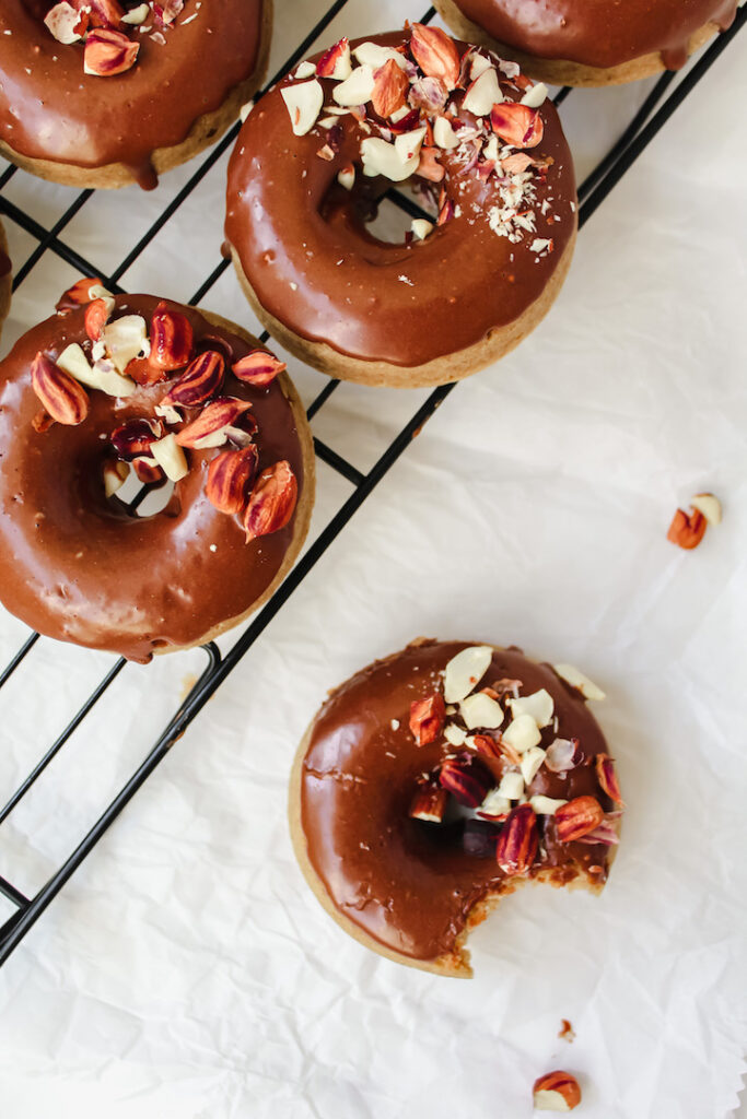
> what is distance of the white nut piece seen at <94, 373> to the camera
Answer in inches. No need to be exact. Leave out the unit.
13
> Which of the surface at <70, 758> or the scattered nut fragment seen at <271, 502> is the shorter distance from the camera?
scattered nut fragment seen at <271, 502>
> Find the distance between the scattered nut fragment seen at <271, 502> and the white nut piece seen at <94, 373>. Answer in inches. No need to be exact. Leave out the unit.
2
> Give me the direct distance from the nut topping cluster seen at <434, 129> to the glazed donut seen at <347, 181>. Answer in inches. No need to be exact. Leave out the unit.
1
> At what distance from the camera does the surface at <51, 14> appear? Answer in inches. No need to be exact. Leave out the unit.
13
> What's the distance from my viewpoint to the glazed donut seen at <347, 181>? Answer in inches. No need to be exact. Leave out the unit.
13
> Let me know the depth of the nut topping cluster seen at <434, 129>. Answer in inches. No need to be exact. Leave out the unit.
13
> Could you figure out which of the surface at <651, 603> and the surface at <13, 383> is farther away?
surface at <651, 603>
